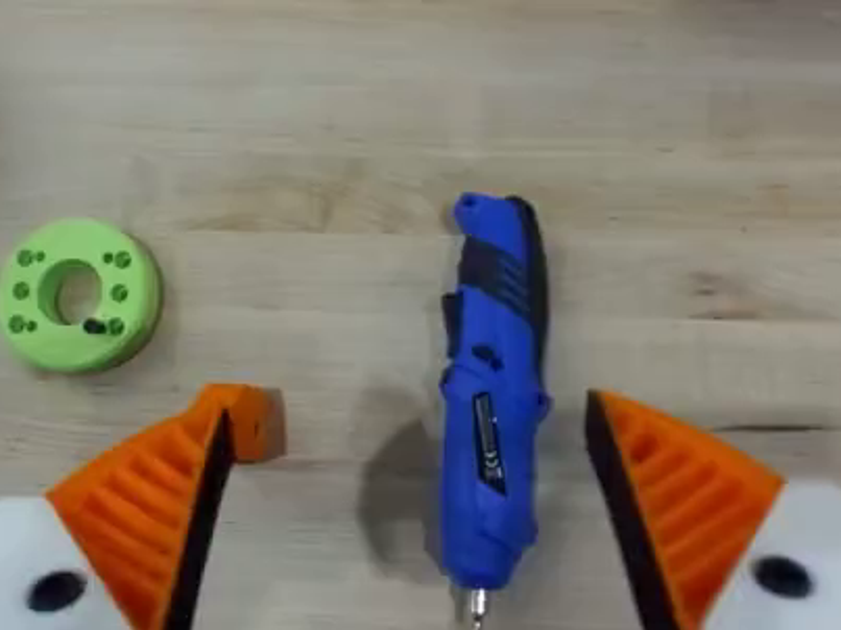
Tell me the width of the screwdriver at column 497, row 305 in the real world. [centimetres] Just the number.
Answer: 5.1
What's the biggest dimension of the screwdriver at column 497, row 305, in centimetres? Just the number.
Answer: 19.8
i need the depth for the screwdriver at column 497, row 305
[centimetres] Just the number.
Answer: 38.6
